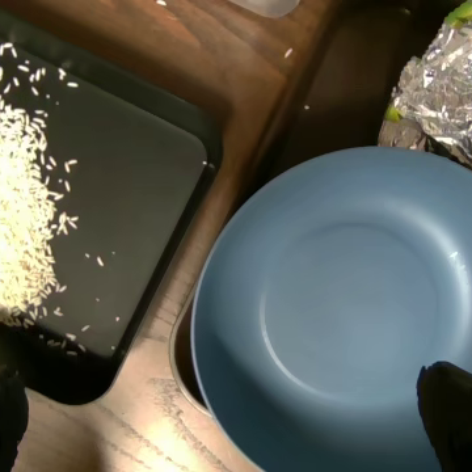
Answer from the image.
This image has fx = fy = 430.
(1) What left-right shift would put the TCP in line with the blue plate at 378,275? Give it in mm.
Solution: 103 millimetres right
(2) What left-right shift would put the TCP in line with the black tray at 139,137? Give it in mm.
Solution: 52 millimetres left
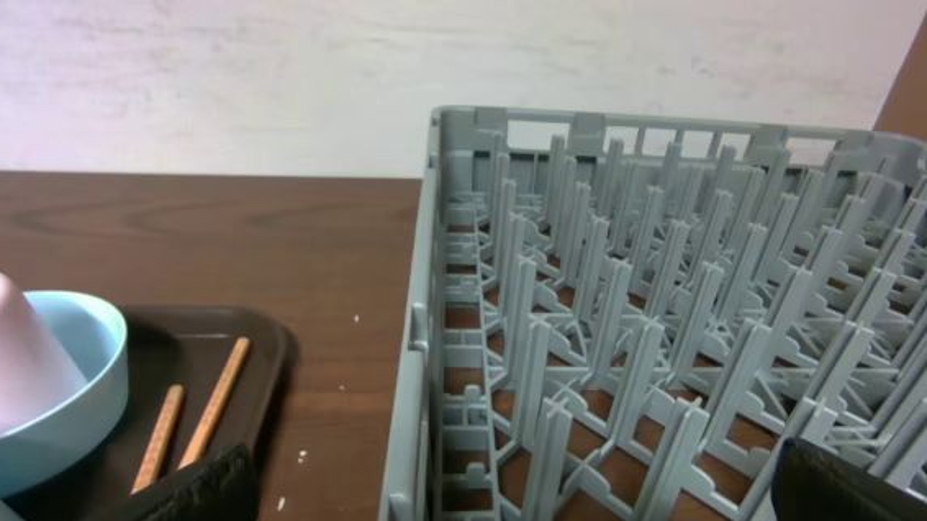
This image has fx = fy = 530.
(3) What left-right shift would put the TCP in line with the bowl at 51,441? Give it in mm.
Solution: 206 millimetres left
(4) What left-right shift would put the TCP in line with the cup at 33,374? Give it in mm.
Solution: 213 millimetres left
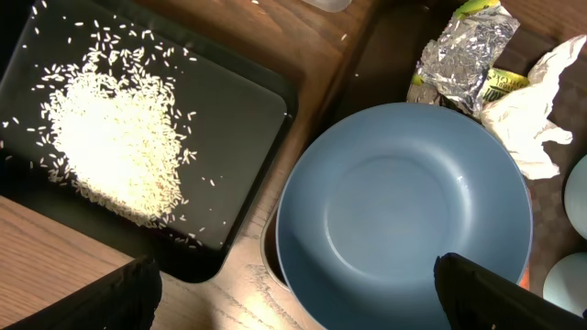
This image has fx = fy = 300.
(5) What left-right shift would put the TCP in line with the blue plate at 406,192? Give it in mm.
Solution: 103 millimetres right
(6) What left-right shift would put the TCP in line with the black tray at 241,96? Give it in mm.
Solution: 50 millimetres left
